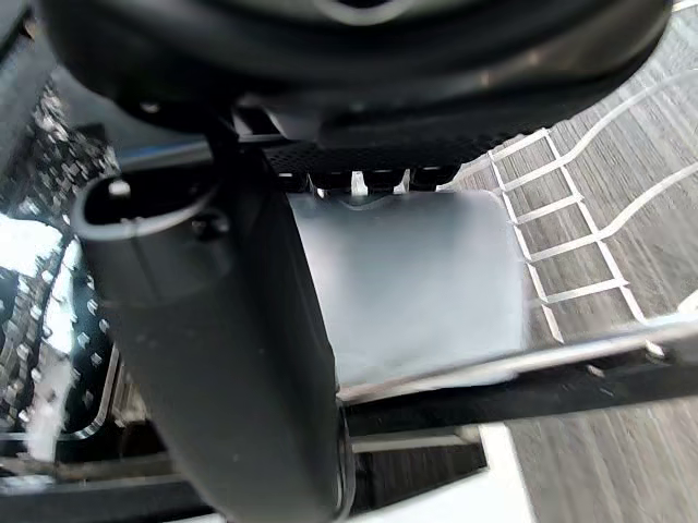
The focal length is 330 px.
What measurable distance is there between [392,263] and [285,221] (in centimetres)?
7.1

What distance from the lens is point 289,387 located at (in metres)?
0.060

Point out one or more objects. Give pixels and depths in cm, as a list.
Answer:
- cup (410, 287): 12.6 cm

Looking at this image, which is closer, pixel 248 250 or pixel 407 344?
pixel 248 250

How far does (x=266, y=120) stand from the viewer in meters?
0.056

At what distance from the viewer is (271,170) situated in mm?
67

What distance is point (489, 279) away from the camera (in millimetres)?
122

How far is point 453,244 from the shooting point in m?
0.126

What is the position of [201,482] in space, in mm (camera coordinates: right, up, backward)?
(-29, -41, -62)

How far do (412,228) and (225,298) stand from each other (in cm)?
9.3

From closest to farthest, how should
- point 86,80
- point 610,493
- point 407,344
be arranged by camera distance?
point 86,80
point 407,344
point 610,493

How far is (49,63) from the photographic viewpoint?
0.582 feet

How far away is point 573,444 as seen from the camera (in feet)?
1.417

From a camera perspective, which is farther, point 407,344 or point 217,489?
point 407,344

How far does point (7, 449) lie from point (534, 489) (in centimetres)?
54.2

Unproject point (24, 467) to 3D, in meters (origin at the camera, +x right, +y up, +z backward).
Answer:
(-0.116, -0.071, -0.112)

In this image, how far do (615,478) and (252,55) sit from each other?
22.07 inches

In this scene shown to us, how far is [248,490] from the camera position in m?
0.065
